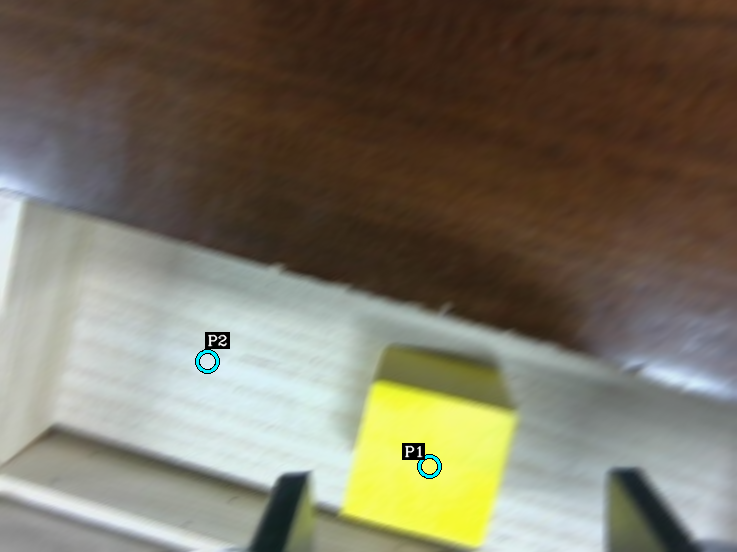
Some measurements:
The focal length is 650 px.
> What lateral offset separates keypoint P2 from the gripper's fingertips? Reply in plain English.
Estimate: 0.094 metres left.
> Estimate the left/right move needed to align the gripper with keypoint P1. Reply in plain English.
0.005 metres left to line up with keypoint P1.
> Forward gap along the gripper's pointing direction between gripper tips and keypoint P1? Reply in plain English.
It's 0.057 metres.
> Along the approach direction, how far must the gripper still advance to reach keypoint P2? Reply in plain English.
Around 0.108 metres forward.
